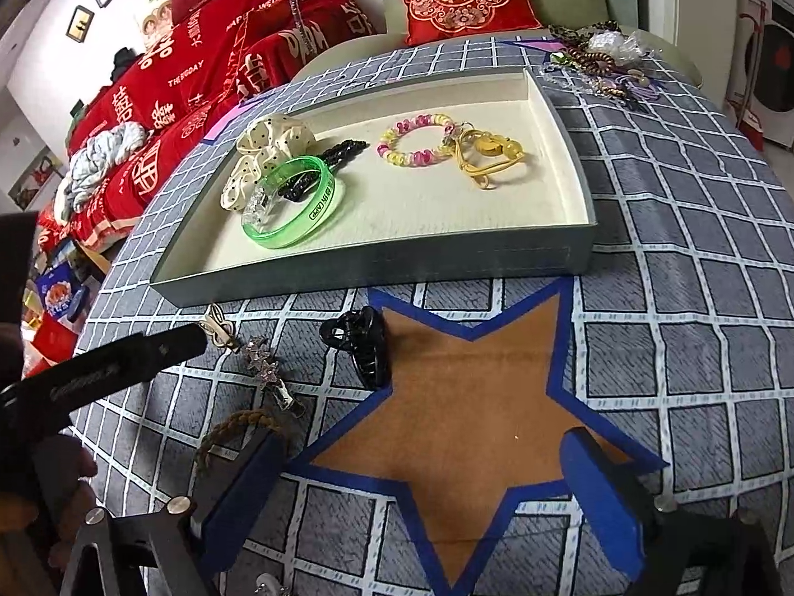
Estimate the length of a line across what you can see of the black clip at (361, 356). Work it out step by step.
Real size ≈ 3.8 cm
Endpoints: (346, 312), (373, 389)
Size in pixels = sqrt((373 - 346)^2 + (389 - 312)^2) = 82 px
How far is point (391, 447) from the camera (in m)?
0.14
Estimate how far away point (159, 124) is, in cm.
123.8
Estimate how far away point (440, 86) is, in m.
0.25
